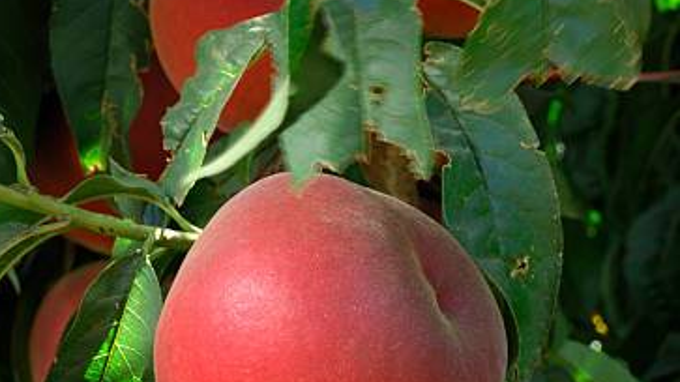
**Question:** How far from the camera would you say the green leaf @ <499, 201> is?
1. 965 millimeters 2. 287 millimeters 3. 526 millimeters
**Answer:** 3

